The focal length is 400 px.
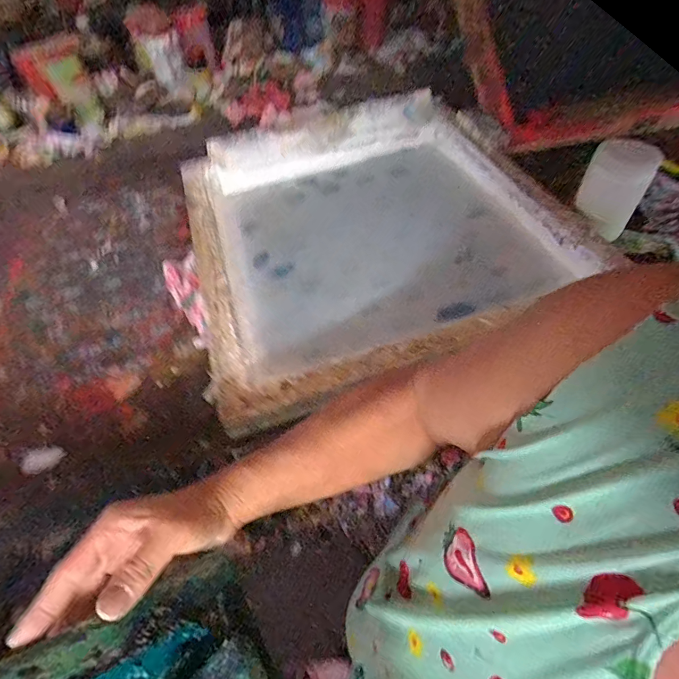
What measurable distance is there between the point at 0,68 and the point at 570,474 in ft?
5.37

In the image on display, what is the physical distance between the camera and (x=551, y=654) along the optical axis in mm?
207

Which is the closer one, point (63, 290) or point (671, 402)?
point (671, 402)

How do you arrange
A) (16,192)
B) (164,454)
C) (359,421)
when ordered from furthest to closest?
(16,192), (164,454), (359,421)

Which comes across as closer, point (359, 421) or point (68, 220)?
point (359, 421)

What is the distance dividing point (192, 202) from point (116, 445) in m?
0.49

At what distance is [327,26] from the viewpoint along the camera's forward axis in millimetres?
1138

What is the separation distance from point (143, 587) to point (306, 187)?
2.626 ft

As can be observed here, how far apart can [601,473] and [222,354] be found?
1.582 ft

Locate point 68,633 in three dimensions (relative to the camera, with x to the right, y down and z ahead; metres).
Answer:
(-0.195, 0.212, 0.287)

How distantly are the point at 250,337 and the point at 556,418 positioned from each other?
0.49 metres

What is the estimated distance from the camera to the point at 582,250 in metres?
0.65

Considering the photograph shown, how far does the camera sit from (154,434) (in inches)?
23.70

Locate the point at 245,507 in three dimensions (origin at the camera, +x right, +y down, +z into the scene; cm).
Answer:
(-8.4, 15.0, 35.5)

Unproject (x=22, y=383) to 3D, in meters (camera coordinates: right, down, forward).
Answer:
(-0.532, 0.074, 0.668)

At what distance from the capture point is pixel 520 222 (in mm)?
758

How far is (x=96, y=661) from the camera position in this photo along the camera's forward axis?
0.913ft

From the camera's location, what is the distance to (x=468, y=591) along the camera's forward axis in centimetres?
26.1

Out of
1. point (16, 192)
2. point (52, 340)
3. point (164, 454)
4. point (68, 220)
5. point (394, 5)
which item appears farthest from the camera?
point (394, 5)

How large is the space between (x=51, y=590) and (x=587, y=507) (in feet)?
1.18

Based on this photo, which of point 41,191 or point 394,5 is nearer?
point 41,191

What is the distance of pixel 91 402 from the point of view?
631 millimetres

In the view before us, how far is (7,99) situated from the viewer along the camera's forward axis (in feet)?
3.71
